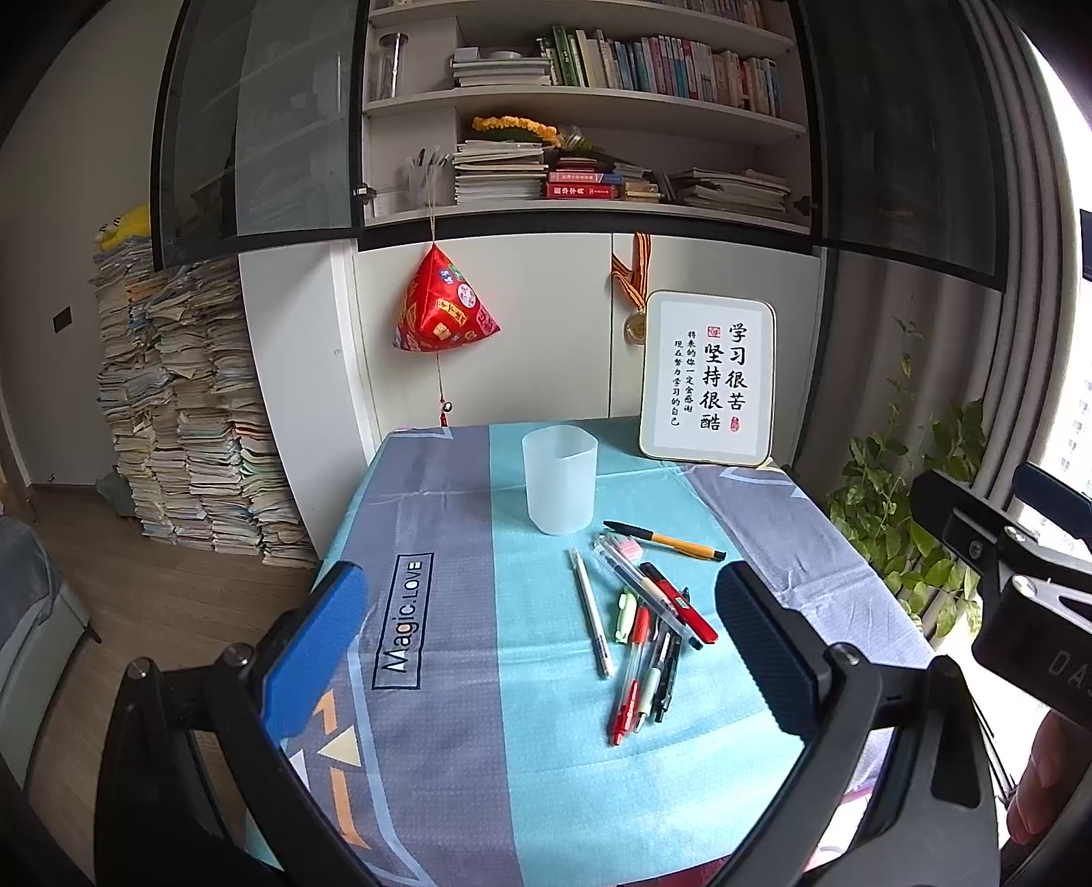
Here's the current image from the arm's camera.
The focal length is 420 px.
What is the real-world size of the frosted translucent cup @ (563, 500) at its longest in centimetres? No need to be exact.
12 centimetres
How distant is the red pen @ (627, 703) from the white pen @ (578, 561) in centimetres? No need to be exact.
16 centimetres
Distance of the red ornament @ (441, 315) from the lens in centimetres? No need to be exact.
66 centimetres
